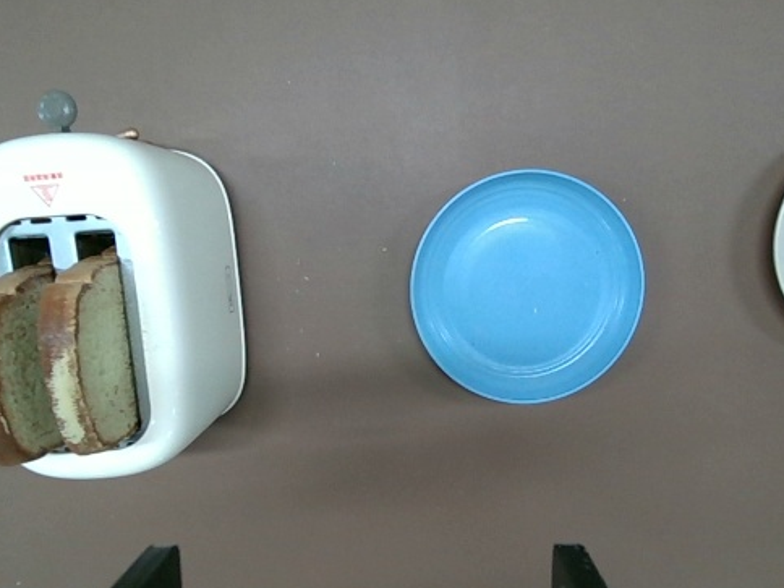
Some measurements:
If the goal is alignment with the blue plate seen at (528, 284), is the correct sideways move for the gripper right or left?
A) right
B) left
A
Should the robot shift its gripper right or left to make more space between the gripper and the white toaster?
A) left
B) right
B
